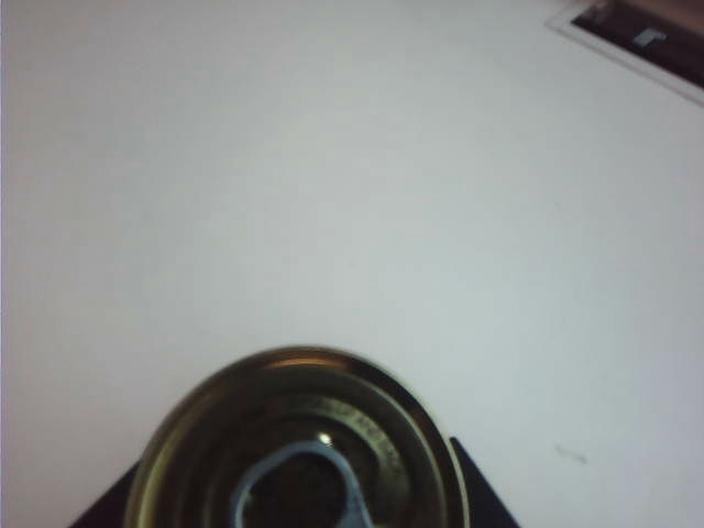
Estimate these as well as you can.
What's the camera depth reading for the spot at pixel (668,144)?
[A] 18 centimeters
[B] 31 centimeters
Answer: B
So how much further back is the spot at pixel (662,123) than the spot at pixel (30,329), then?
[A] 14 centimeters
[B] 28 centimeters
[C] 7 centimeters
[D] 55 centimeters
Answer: C
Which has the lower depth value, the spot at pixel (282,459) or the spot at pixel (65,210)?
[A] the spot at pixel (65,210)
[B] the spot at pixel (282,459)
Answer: B
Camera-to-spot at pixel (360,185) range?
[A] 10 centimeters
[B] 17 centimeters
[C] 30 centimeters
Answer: C
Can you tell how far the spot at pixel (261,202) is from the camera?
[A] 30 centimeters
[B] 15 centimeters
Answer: A
